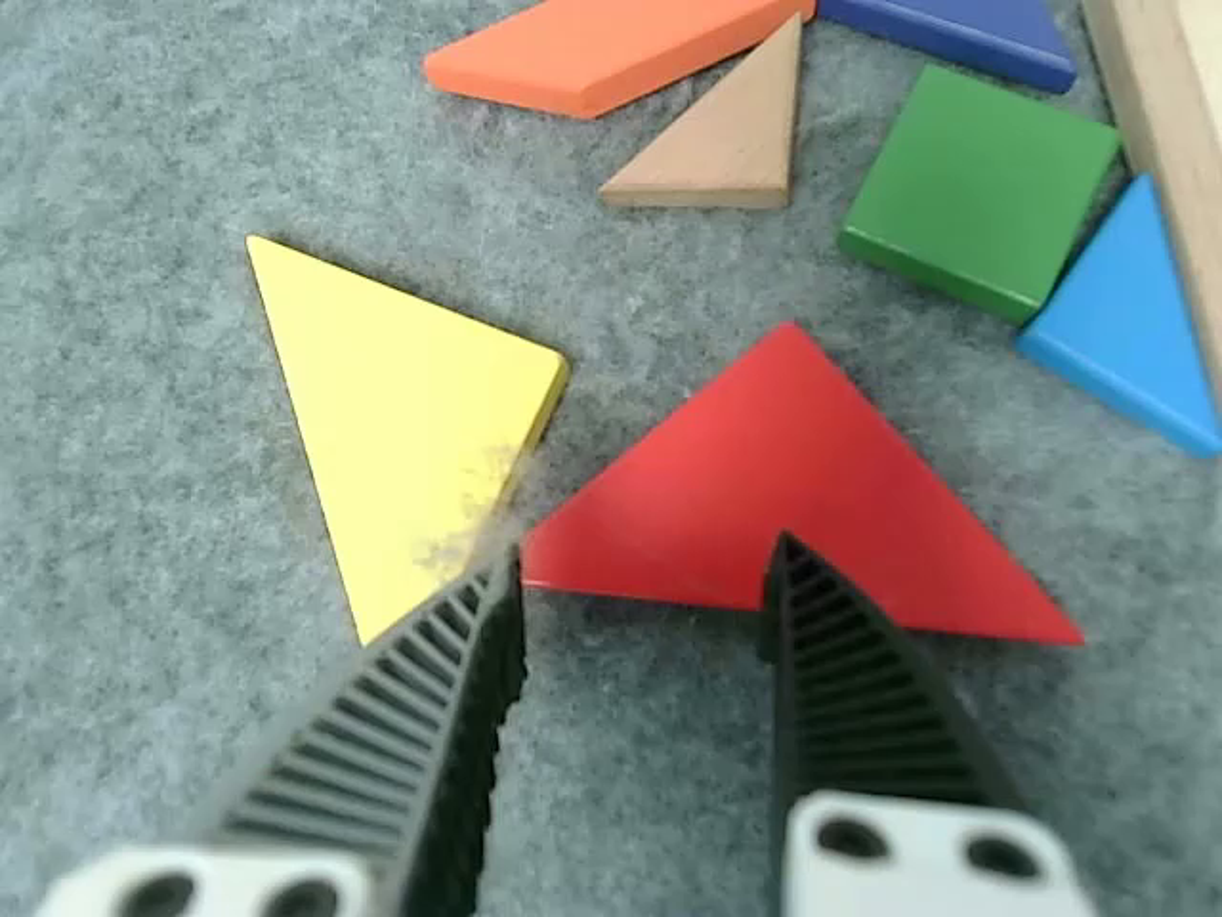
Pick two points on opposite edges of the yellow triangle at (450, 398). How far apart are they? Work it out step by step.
Real size ≈ 4.4 cm
Opposite edges: (301, 441), (566, 366)
Size in pixels = √((566 − 301)² + (441 − 366)²) = 275 px
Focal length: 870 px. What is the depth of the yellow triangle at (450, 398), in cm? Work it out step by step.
Depth = focal length × real size ÷ size in pixels = 870 × 4.4 ÷ 275 = 13.9 cm
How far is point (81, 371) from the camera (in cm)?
15.0
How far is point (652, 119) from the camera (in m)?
0.15
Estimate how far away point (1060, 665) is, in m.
0.13
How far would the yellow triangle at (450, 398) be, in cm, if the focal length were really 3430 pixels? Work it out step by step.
Depth = focal length × real size ÷ size in pixels = 3430 × 4.4 ÷ 275 = 54.9 cm
